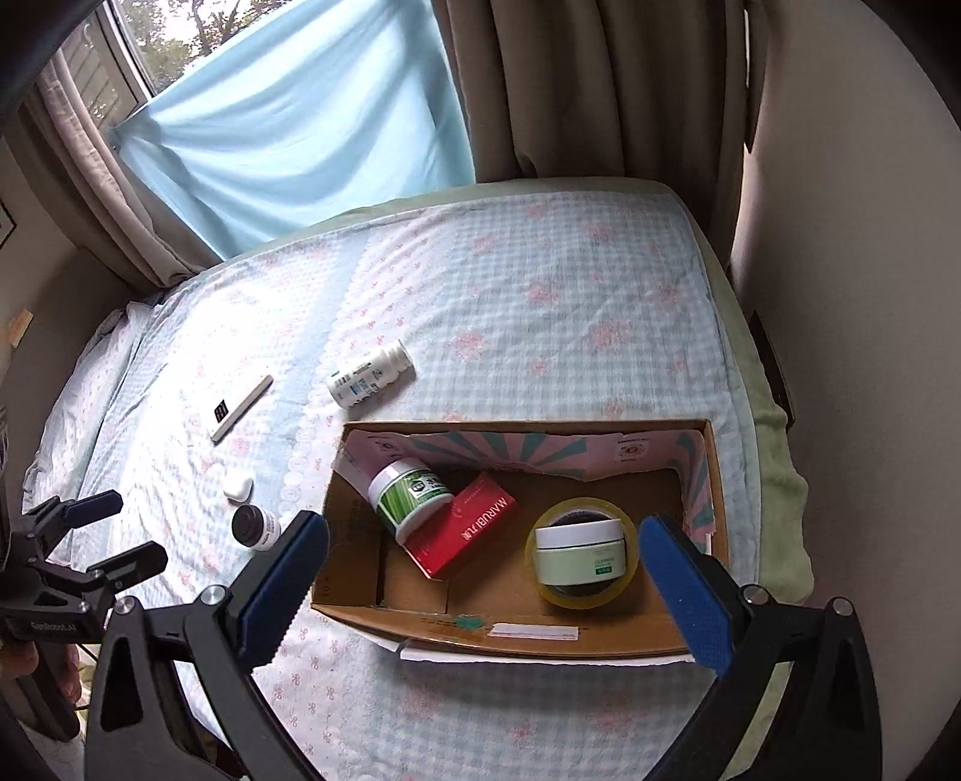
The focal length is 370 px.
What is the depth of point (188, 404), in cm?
57.2
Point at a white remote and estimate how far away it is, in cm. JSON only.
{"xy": [239, 409], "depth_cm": 50.9}
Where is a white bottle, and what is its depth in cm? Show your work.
Position in the image: (371, 373)
Opposite edges: (332, 396), (408, 355)
Size in the image = sqrt((408 - 332)^2 + (396 - 355)^2) = 86 px
Physical size ≈ 10.7 cm
Distance from the camera = focal length * physical size / size in the image = 370 * 10.7 / 86 = 46.0 cm
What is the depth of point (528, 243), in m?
0.526
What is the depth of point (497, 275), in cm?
50.6
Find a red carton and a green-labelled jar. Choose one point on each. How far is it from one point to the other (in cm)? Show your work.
Red carton: pixel (465, 526), depth ≈ 31.3 cm
Green-labelled jar: pixel (408, 490), depth ≈ 31.2 cm
Gap across the image ≈ 5.9 cm
Depth gap = 31.3 - 31.2 = 0.1 cm
Distance = sqrt(gap across the image^2 + depth gap^2) = sqrt(5.9^2 + 0.1^2) = 5.9 cm
